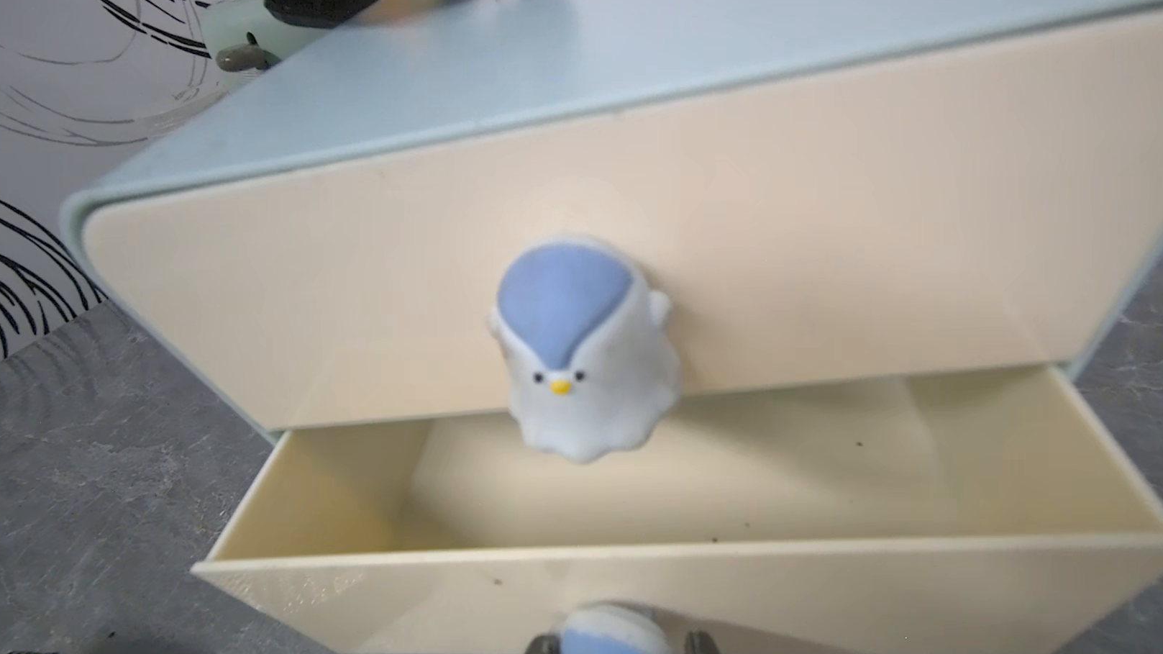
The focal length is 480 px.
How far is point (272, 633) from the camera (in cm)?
20.1
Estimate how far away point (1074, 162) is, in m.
0.064
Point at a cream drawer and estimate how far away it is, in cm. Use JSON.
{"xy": [953, 547], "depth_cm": 7.2}
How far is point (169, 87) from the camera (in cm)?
48.8
